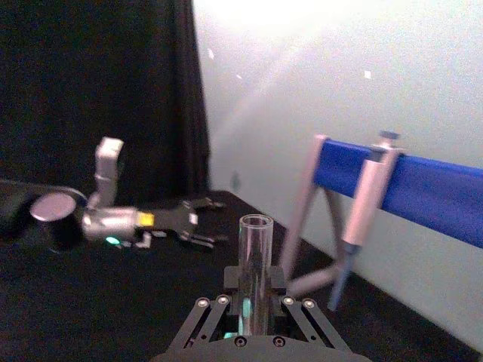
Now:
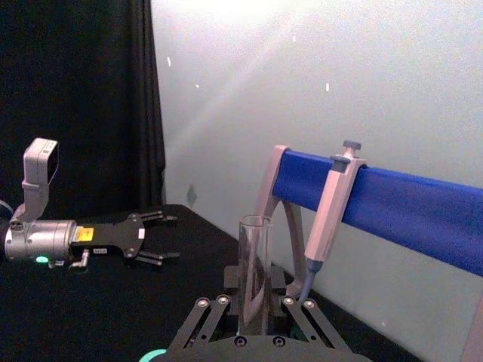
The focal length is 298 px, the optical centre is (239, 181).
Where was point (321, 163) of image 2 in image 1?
[360, 152]
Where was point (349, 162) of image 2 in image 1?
[386, 152]
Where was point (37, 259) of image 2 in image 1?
[107, 239]
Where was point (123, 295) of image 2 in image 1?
[179, 272]
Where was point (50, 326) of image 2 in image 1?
[122, 296]
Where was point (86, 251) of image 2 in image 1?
[147, 234]
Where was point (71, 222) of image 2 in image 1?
[134, 209]
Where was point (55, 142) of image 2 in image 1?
[121, 143]
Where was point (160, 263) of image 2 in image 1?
[211, 245]
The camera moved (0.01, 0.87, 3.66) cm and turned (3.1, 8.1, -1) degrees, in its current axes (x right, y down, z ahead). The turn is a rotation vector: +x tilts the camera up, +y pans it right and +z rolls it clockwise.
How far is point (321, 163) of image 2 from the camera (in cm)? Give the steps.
In image 1: (360, 152)
Lens distortion: small
With the camera's turn undone = (360, 152) rotated by (-3.1, -8.1, 1) degrees = (313, 171)
Disparity in x = 313 − 321 = -8 px, too small to triangulate
Estimated depth ≈ 37.0 cm
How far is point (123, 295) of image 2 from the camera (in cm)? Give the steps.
In image 1: (179, 272)
Lens distortion: small
With the camera's turn undone = (179, 272) rotated by (-3.1, -8.1, 1) degrees = (130, 293)
Disparity in x = 130 − 123 = 7 px, too small to triangulate
Estimated depth ≈ 51.2 cm
